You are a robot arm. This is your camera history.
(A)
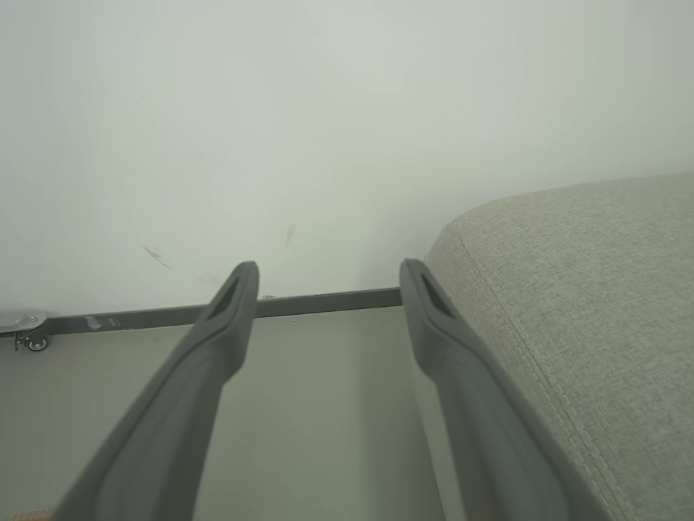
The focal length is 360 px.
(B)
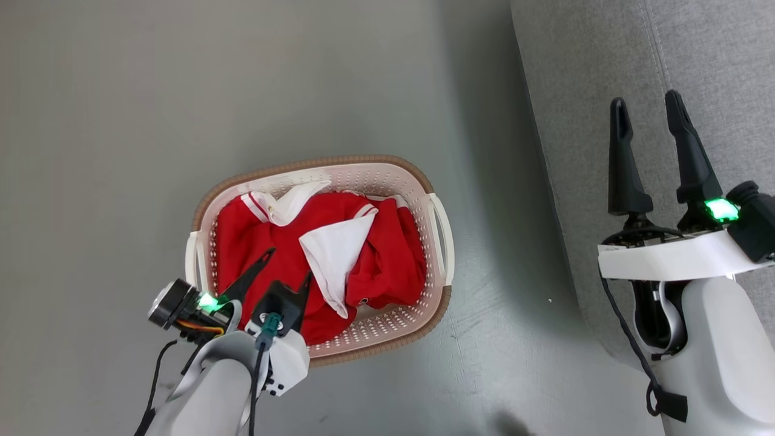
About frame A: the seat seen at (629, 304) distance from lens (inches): 8.7
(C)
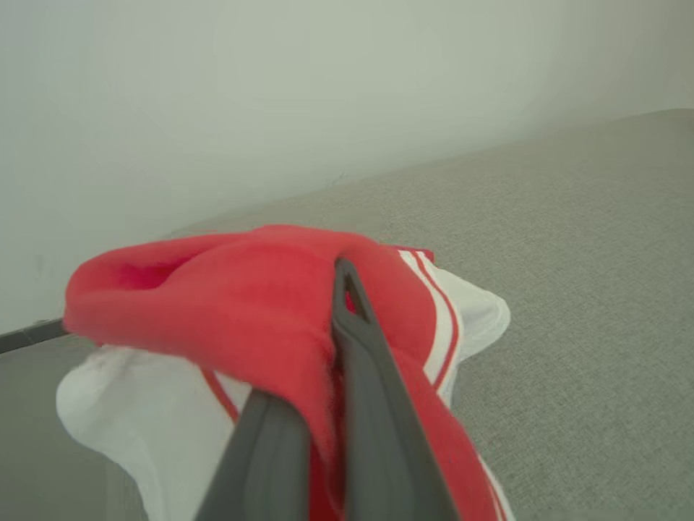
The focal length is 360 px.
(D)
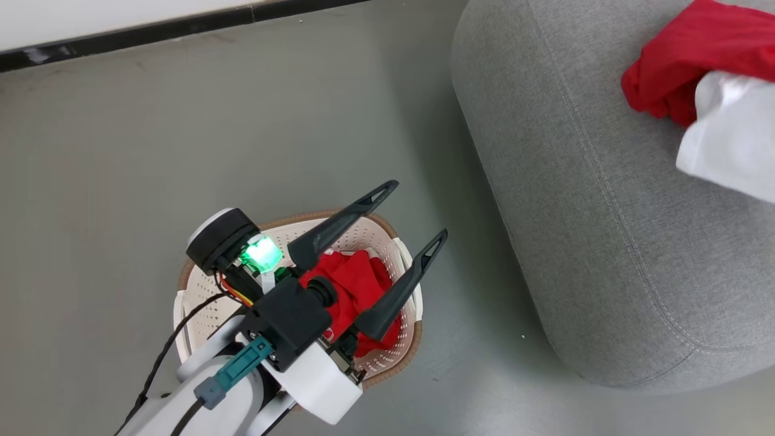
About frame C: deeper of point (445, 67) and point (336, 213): point (445, 67)
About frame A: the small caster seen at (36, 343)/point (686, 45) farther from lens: small caster seen at (36, 343)
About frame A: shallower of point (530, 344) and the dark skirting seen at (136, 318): point (530, 344)
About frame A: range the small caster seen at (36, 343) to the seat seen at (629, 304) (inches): 39.1
